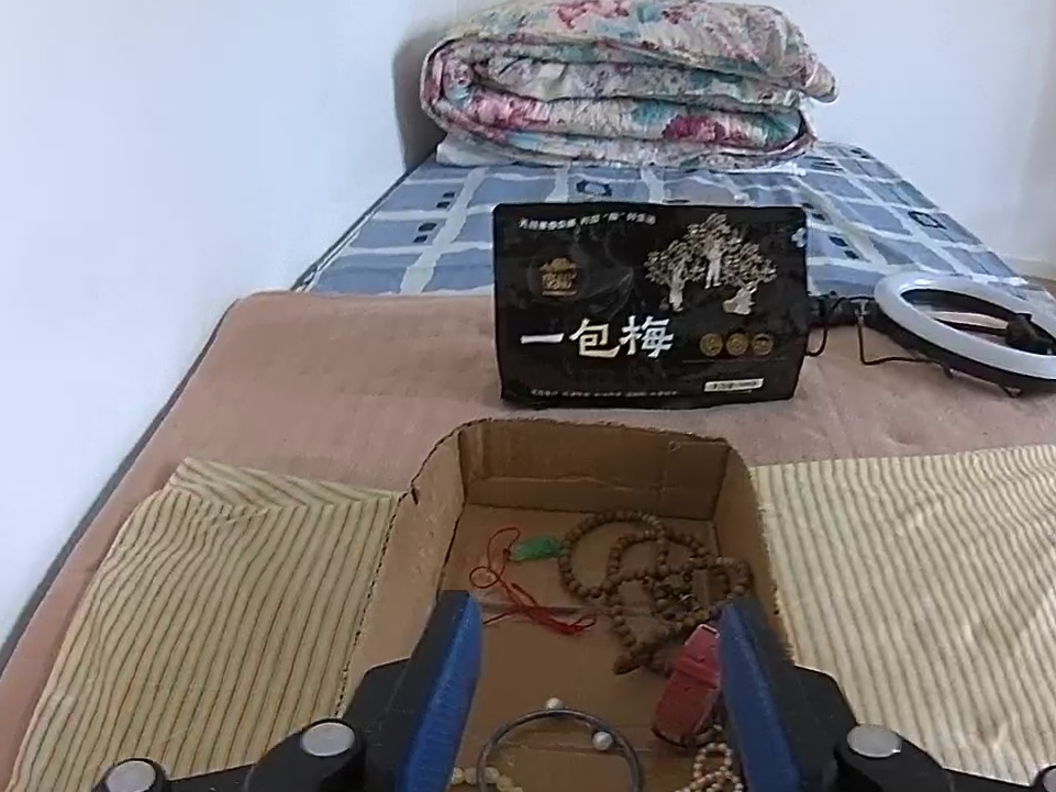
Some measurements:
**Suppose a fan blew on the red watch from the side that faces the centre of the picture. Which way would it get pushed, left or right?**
right

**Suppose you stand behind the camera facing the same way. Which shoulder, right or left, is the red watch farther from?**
left

